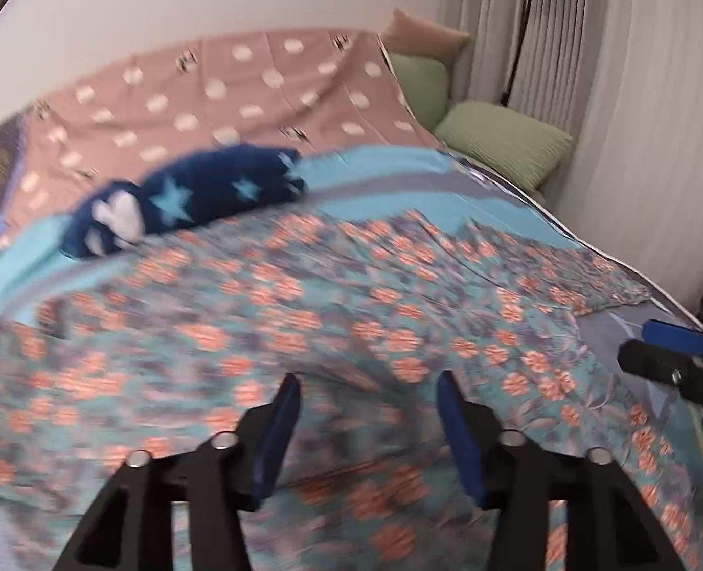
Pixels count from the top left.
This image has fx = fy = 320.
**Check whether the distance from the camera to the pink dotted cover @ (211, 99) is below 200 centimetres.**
yep

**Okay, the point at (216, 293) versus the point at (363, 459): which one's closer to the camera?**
point at (363, 459)

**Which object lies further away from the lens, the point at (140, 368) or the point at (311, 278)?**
point at (311, 278)

